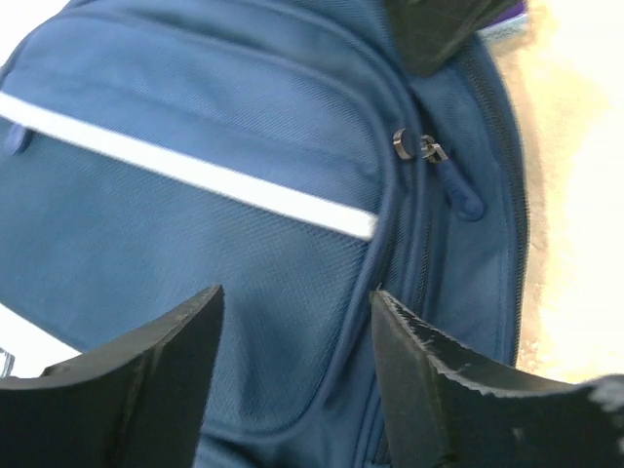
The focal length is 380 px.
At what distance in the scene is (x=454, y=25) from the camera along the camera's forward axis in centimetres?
12.2

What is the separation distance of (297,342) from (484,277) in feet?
0.294

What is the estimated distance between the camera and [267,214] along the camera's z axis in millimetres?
154

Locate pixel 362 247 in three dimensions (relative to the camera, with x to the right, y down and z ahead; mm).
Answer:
(16, 4, 144)

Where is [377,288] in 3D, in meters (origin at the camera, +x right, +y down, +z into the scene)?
(0.023, 0.020, 0.151)

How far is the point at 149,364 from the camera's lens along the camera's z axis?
0.090 m

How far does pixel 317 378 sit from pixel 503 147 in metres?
0.127

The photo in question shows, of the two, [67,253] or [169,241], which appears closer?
[169,241]

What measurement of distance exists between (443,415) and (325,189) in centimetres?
9.3

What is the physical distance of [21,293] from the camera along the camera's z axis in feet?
0.685

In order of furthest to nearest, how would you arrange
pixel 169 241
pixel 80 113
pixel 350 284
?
pixel 80 113 → pixel 169 241 → pixel 350 284

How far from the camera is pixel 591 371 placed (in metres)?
0.185

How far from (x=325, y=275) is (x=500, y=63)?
0.520 ft

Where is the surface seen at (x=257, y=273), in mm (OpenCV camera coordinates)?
(-25, 15, 155)

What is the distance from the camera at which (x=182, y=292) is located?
0.173 m

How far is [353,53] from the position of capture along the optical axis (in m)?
0.159

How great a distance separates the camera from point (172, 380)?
103mm

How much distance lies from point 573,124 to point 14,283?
31.2 centimetres

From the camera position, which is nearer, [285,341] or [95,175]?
[285,341]

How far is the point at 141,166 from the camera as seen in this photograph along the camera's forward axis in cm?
17.8

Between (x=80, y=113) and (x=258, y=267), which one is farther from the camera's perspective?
(x=80, y=113)

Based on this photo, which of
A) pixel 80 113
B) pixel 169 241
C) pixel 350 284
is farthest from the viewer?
pixel 80 113

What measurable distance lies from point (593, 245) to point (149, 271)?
0.216 m
